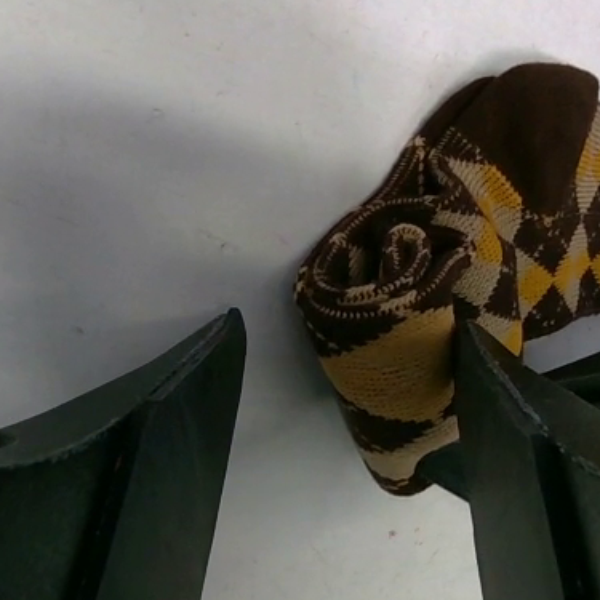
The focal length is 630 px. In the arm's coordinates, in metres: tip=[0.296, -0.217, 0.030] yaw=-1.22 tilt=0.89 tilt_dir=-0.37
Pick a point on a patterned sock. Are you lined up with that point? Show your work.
Patterned sock: at (540, 208)
Going straight down, the gripper lands at: (347, 331)
Error right in the image ≈ 0.074 m
Error up in the image ≈ 0.022 m
Image right, in the arm's axes = (cos(yaw), sin(yaw)) = (cos(-1.22), sin(-1.22)) = (0.344, -0.939)
Image up, in the arm's axes = (-sin(yaw), cos(yaw)) = (0.939, 0.344)
Move = error right × image right + error up × image up = 0.074 × (0.344, -0.939) + 0.022 × (0.939, 0.344) = (0.046, -0.062) m
Goal = tip + move = (0.296, -0.217) + (0.046, -0.062) = (0.342, -0.279) m
Length of the move = √(0.046² + (-0.062)²) = 0.077 m
Lined up (within 0.02 m)? 0.077 ≥ 0.02, so no
